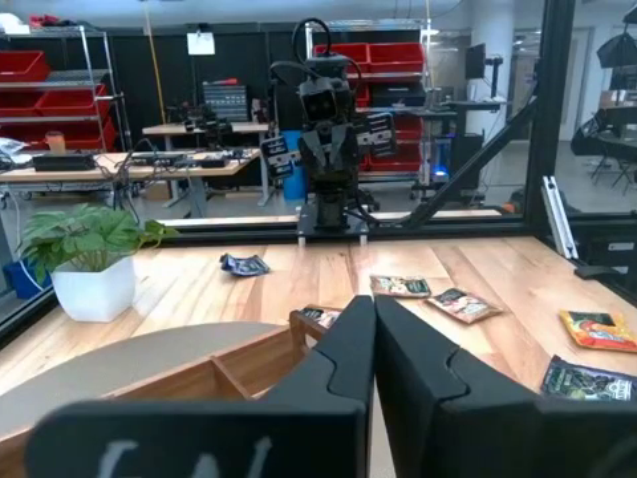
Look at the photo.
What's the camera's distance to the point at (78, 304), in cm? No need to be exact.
51

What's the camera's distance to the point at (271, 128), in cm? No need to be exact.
436

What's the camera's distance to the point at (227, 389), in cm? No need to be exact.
33

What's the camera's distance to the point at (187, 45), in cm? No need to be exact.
444

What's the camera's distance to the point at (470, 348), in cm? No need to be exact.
43

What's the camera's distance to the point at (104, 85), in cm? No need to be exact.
447

